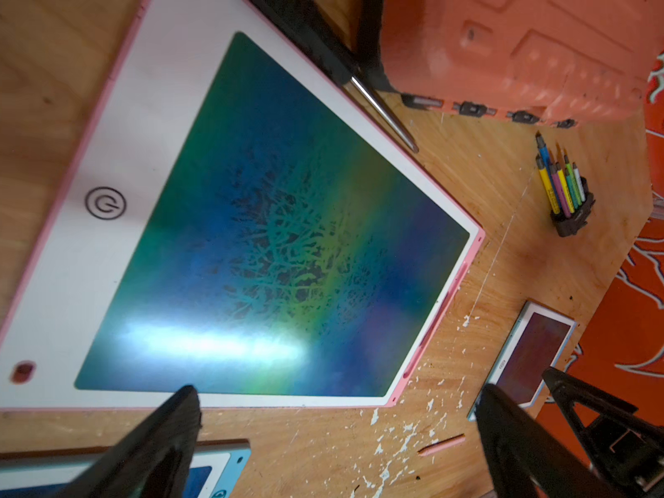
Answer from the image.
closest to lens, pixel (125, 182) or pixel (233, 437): pixel (125, 182)
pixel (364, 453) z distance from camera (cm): 29.4
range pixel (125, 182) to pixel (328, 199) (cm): 9.7
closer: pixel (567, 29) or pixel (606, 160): pixel (567, 29)
